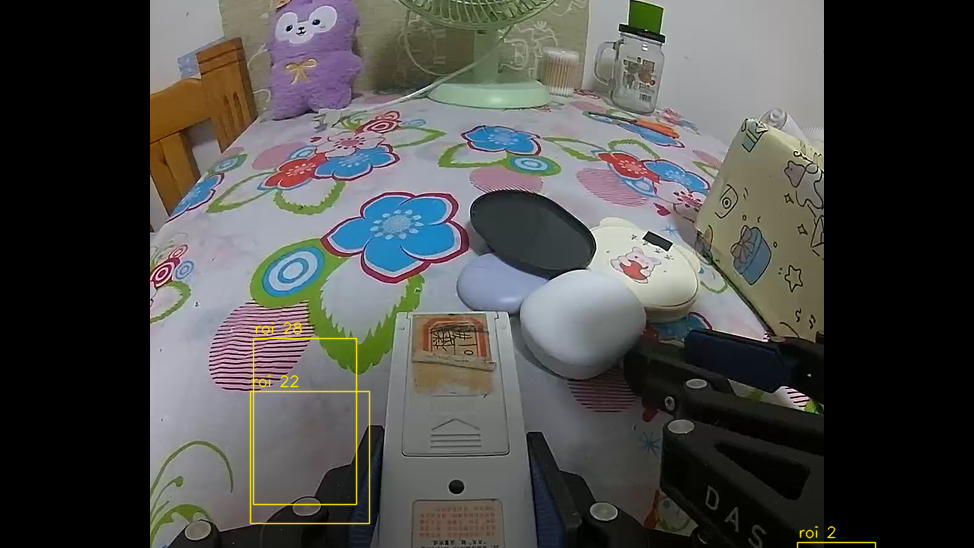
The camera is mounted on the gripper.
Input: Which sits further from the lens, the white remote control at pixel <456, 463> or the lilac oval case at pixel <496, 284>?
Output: the lilac oval case
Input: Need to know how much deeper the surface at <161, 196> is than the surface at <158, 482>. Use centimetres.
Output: 40.3 cm
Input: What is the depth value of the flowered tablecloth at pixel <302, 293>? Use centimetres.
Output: 17.5 cm
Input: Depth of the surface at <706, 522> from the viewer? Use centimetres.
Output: 5.7 cm
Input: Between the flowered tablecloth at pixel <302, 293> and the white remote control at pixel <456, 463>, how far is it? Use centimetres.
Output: 12.6 cm
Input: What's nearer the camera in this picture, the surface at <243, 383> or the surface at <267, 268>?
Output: the surface at <243, 383>
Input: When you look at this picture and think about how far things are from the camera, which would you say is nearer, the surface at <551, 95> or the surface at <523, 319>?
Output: the surface at <523, 319>
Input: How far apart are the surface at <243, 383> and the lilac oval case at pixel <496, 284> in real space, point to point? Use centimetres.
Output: 12.2 cm
